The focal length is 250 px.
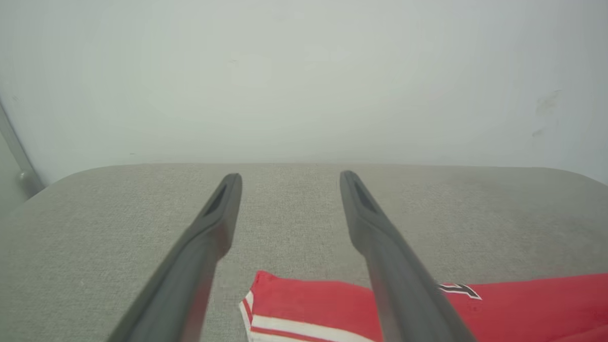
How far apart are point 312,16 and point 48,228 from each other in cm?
56.2

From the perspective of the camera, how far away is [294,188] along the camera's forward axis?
0.401 metres

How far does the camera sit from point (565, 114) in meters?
0.671

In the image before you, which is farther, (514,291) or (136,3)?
(136,3)

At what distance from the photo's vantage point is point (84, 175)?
0.433 metres

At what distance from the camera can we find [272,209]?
1.144 feet

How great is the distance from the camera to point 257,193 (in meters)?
0.384

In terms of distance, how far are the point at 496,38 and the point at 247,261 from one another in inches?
28.07

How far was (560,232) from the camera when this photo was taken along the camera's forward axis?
1.087 feet

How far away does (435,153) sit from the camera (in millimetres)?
702

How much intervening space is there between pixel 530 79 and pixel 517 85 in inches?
1.42

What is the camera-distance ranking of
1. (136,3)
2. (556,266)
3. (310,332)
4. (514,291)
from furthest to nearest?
(136,3) > (556,266) > (514,291) > (310,332)

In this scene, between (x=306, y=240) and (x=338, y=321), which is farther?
(x=306, y=240)

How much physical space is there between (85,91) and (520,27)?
40.30 inches

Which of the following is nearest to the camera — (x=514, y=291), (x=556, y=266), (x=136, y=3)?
(x=514, y=291)

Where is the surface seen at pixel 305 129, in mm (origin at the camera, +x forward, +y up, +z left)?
(632, 106, -2)

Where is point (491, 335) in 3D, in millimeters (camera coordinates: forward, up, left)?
(206, -138, -157)

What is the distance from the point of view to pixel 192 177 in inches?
16.78

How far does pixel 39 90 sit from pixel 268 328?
0.744m

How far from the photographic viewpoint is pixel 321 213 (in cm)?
34.4

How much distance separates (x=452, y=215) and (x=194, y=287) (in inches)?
14.83

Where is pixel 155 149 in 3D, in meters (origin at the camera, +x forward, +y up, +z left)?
(0.637, 0.056, 0.385)

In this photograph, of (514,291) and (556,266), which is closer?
(514,291)
